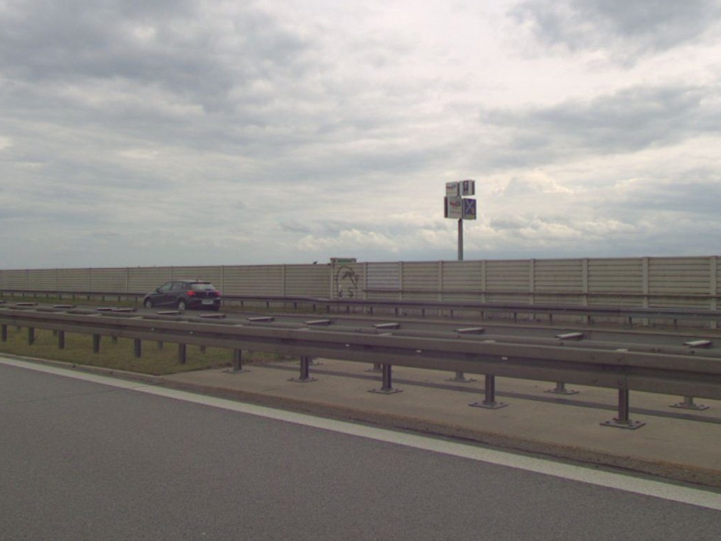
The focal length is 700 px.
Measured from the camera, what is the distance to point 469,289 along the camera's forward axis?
2623 centimetres

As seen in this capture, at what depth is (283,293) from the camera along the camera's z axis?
34.3m

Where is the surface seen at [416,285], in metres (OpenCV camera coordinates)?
(2.25, 0.58, 27.97)

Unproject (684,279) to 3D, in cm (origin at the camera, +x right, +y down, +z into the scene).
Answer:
(979, 26, 2091)

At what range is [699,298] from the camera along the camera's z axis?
67.8ft

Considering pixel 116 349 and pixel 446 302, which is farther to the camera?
pixel 446 302

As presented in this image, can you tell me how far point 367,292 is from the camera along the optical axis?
29629 mm

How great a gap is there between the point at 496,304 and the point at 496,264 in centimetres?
141

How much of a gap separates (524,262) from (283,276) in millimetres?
13606

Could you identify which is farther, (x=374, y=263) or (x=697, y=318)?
(x=374, y=263)

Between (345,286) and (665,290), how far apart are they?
1368 centimetres

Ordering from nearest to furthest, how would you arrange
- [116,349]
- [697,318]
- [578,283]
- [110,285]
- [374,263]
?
[116,349], [697,318], [578,283], [374,263], [110,285]

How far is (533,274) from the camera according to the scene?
2442 cm

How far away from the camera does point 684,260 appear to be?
20955 mm

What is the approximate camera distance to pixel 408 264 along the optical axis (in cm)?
2821

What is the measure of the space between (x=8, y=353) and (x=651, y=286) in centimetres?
1780

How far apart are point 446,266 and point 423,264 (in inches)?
44.8

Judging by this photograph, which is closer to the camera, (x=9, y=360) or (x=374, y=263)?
(x=9, y=360)

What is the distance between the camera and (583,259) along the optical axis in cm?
2313

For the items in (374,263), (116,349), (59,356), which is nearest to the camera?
(59,356)

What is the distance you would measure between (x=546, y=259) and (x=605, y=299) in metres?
2.48

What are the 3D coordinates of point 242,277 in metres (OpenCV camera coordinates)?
(-6.11, 0.36, 36.50)

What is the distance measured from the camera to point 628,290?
22142 millimetres
